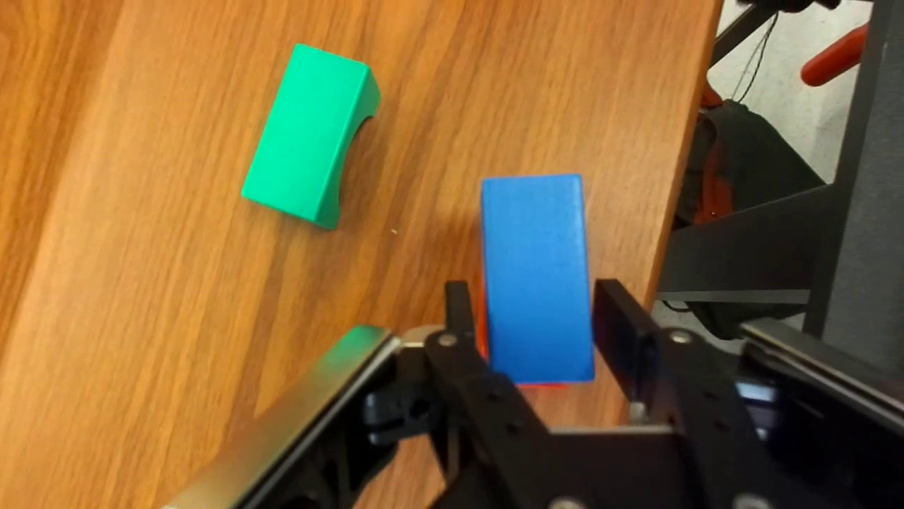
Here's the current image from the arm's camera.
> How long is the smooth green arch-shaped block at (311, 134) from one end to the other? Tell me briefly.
Probably 6.1 centimetres.
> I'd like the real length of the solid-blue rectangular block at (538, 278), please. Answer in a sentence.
It comes to about 6.1 centimetres.
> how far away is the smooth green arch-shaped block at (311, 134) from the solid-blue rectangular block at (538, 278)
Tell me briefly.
Straight line: 9.9 centimetres.
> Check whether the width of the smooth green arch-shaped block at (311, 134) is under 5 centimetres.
yes
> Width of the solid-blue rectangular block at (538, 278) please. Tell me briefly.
About 3.1 centimetres across.
